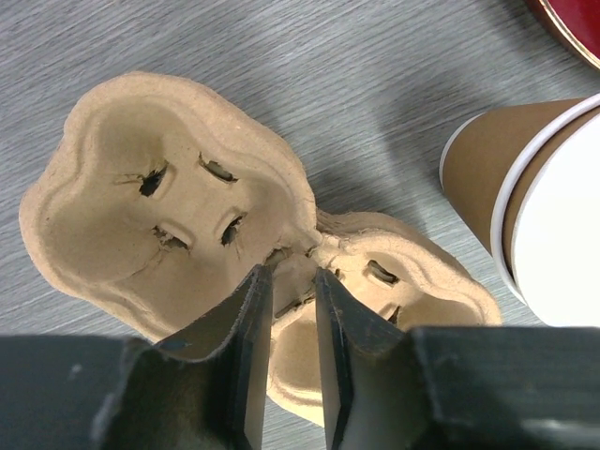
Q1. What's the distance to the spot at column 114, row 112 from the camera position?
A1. 13.3 centimeters.

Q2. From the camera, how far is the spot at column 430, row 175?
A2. 21.5 centimeters.

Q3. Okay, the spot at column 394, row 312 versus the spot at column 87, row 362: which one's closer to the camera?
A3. The spot at column 87, row 362.

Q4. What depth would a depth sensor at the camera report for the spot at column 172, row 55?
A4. 19.0 centimeters.

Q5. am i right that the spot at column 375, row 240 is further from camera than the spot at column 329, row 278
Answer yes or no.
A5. Yes.

